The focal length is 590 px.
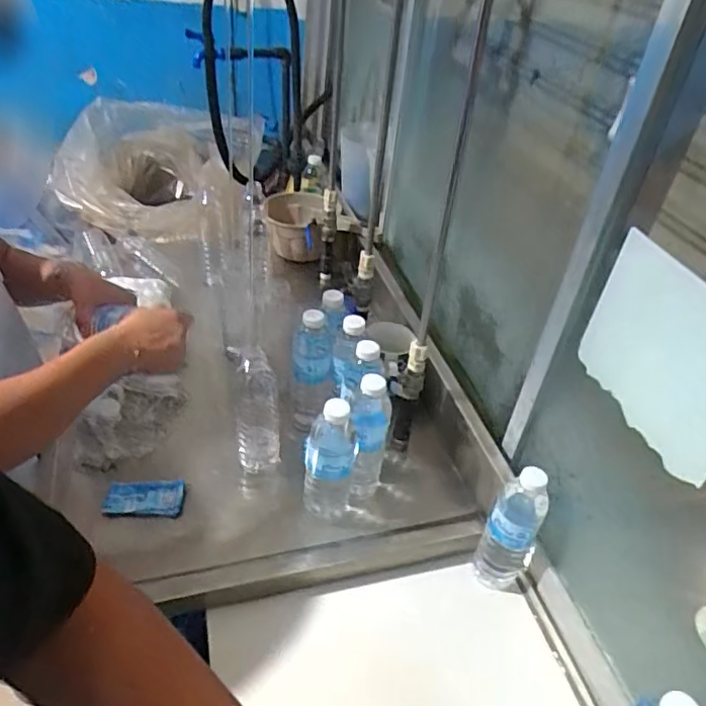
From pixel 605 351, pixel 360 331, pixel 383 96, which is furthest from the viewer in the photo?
pixel 383 96

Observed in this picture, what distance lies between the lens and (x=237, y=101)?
1.516 meters

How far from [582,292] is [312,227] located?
2.049 ft

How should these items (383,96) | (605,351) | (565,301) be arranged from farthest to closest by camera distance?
(383,96)
(565,301)
(605,351)

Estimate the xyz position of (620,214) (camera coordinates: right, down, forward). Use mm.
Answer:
(291, -150, 640)

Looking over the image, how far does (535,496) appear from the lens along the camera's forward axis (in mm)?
693

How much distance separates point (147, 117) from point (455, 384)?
1068 mm

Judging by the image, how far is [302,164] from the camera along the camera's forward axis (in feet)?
4.370

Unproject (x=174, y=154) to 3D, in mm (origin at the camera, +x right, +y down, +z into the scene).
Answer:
(-444, -494, 1465)

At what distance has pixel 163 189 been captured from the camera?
5.082ft

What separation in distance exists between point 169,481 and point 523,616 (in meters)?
0.510

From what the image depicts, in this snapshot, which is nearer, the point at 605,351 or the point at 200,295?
the point at 605,351

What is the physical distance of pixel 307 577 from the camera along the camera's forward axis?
753 mm

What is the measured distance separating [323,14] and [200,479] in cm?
130.1

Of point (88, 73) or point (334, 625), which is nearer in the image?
point (334, 625)

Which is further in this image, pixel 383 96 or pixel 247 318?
pixel 383 96

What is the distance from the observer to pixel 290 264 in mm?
1257

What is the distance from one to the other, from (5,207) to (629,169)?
1.620 m

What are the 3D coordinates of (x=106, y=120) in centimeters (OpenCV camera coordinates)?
(-62.0, -58.4, 148.2)

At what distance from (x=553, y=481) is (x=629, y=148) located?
0.400 metres

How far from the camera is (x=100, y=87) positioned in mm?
1588

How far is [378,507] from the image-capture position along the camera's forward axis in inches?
33.66

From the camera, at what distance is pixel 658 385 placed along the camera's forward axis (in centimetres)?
57.1
